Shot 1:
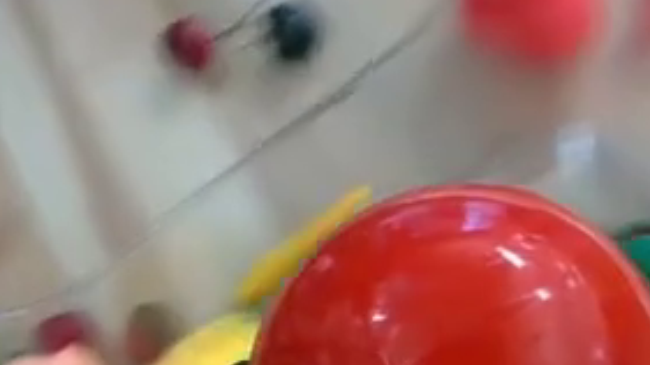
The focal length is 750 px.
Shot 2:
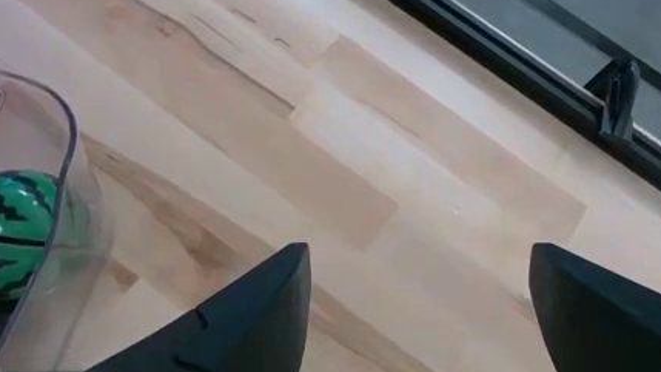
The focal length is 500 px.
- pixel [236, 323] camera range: 71mm
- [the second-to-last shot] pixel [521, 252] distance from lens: 81mm
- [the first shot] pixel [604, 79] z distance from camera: 295mm
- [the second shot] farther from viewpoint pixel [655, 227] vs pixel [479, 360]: pixel [655, 227]
